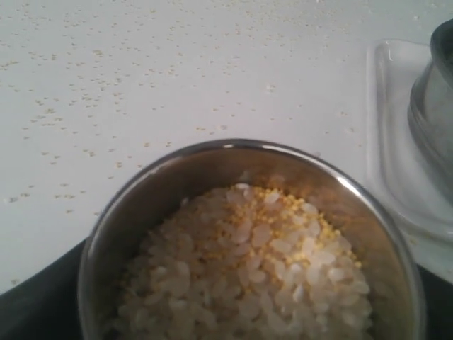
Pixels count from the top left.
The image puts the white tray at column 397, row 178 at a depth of 7.6 inches.
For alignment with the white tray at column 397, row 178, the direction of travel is right.
